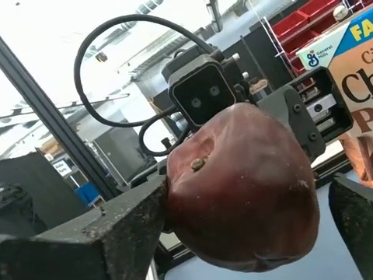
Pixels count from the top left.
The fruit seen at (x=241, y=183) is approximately 0.057 m in width.
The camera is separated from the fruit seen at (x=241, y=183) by 0.084 m.
